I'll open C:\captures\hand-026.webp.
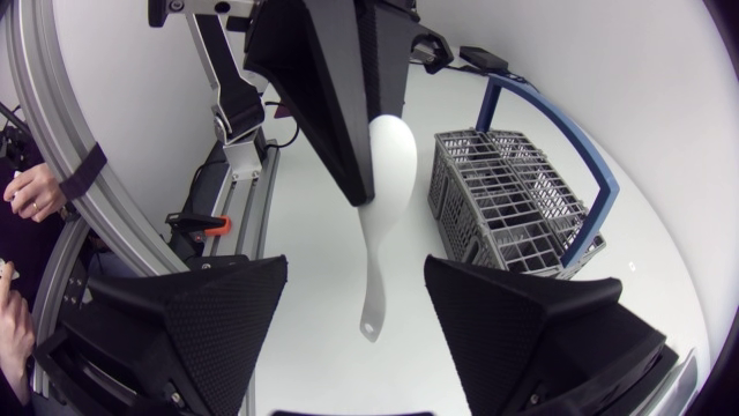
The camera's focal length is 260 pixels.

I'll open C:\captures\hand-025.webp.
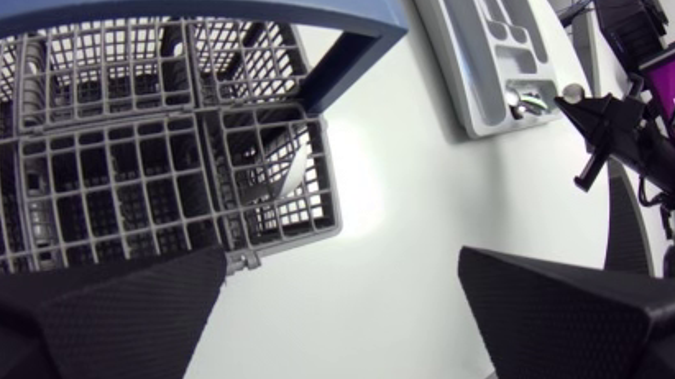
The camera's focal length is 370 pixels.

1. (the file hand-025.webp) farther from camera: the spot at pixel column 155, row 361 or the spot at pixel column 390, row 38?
the spot at pixel column 390, row 38
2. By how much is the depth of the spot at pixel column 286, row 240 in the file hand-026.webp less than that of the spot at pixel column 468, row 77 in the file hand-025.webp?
9.1 centimeters
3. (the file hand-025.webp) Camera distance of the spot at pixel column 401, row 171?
37.9 centimeters
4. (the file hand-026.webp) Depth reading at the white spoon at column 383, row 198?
8.3 centimeters
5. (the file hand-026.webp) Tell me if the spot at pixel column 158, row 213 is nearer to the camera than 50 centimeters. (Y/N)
N
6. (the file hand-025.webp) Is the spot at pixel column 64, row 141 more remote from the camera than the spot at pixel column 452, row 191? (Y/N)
N
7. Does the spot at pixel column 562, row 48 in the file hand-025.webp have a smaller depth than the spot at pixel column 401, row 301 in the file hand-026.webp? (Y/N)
N
